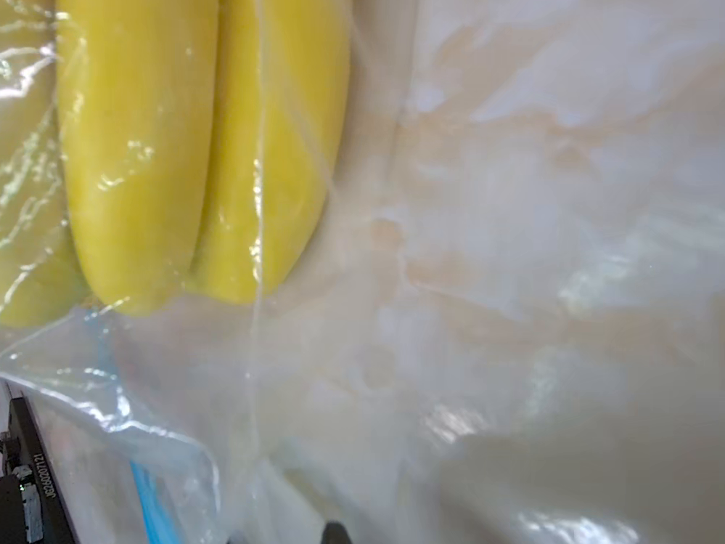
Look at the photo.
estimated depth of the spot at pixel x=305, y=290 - 12.8 centimeters.
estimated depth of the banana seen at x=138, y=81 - 8.6 centimeters.
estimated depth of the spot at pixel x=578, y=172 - 8.7 centimeters.
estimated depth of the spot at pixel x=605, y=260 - 8.4 centimeters.
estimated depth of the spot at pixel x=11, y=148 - 8.6 centimeters.
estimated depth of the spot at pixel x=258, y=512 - 14.4 centimeters.
